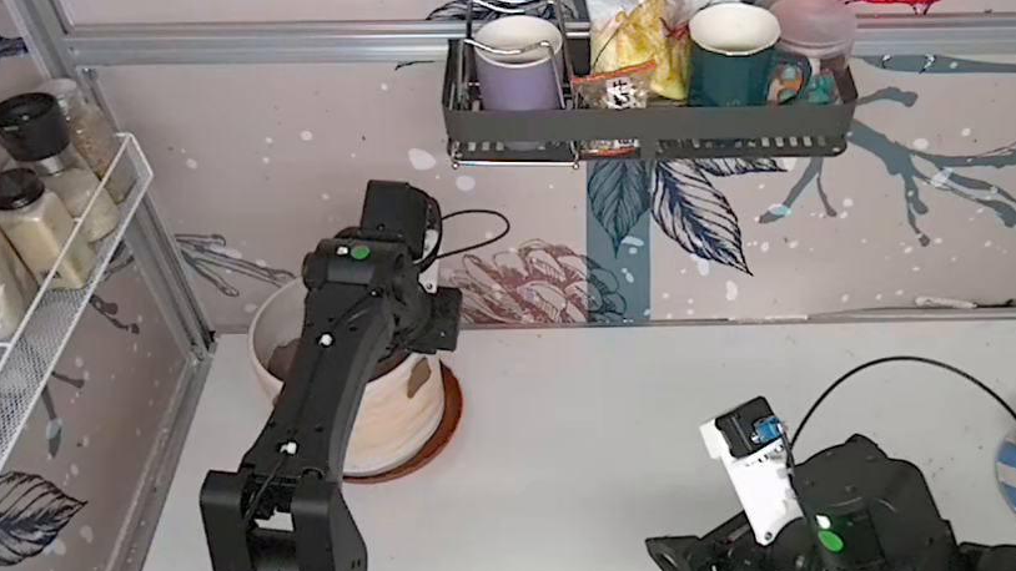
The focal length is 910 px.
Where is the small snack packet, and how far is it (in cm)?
(624, 91), 86.0 cm
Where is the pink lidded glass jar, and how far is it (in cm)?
(816, 29), 86.1 cm
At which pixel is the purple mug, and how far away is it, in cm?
(518, 60), 81.4 cm
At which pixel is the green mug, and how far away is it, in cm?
(734, 49), 81.1 cm
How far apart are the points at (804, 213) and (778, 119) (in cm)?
32.6
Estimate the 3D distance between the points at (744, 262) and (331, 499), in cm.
79.2
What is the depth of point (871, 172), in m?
1.136
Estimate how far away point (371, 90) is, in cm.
103.1
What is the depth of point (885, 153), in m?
1.119
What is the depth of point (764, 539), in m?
0.614
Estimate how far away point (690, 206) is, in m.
1.180
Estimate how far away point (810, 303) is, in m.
1.276
